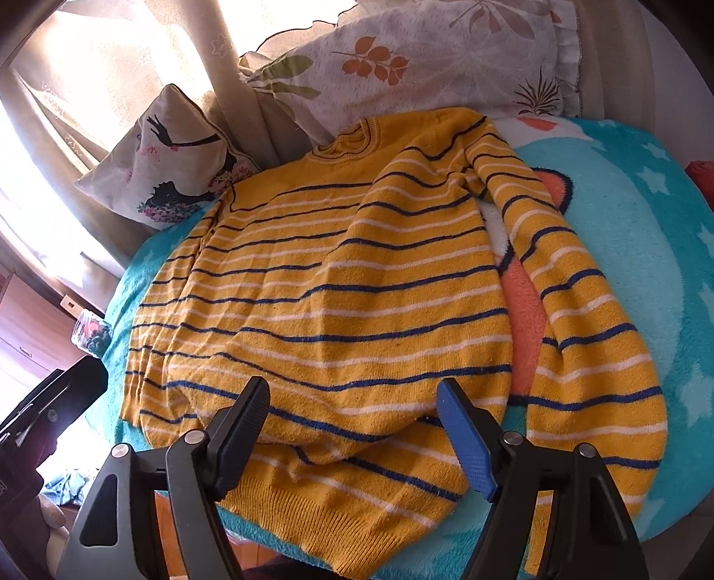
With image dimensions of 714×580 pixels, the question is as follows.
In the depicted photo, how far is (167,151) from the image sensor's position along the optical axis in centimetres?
33.4

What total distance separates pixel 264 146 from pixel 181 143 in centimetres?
16.5

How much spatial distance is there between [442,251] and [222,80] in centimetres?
42.7

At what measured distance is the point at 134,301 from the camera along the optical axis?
17.20 inches

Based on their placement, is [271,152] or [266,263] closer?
[266,263]

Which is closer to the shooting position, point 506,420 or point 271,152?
point 506,420

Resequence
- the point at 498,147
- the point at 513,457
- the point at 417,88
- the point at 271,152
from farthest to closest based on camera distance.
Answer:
the point at 271,152, the point at 417,88, the point at 498,147, the point at 513,457

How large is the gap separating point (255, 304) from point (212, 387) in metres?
0.11

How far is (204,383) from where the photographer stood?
18.6 centimetres

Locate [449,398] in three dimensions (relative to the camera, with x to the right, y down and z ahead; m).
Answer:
(0.035, 0.041, 0.097)

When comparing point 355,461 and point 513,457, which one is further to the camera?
point 355,461

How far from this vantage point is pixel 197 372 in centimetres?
19.8

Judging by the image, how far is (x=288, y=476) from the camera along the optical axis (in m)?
0.16

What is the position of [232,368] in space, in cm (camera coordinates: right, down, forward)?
(-9.7, 6.0, 19.8)

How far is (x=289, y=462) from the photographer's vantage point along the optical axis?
165 mm

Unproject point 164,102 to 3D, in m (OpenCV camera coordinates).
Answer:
(-0.270, -0.273, 0.261)

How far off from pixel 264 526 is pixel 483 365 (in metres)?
0.19

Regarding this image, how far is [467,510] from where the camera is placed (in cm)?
11.9

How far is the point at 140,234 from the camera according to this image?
611 millimetres

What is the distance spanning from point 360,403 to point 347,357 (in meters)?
0.04

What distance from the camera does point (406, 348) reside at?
0.625 feet

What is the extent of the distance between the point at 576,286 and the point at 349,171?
0.28 m

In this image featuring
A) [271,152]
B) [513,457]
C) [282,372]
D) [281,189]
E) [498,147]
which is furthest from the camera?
[271,152]
